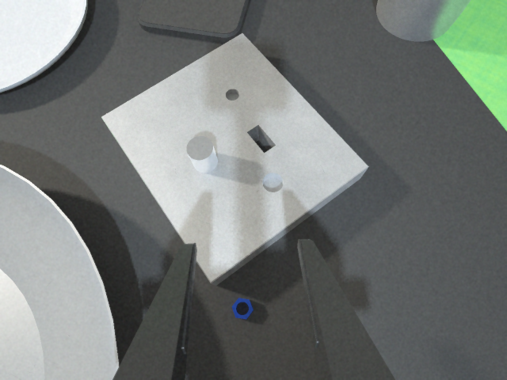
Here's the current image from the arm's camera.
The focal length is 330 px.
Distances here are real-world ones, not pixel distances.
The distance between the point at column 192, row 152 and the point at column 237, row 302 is 8.0 cm.
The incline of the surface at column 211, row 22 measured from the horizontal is 0 deg.
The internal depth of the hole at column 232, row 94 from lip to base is 0.4 cm.
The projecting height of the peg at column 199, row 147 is 1.6 cm.
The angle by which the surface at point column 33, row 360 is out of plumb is 90 deg.
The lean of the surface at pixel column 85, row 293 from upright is 58 deg.
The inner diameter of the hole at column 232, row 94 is 0.8 cm.
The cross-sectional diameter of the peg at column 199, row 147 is 1.4 cm.
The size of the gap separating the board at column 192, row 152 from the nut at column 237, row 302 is 1.3 cm.
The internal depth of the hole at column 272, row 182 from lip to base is 0.7 cm.
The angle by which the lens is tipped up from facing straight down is 20 deg.
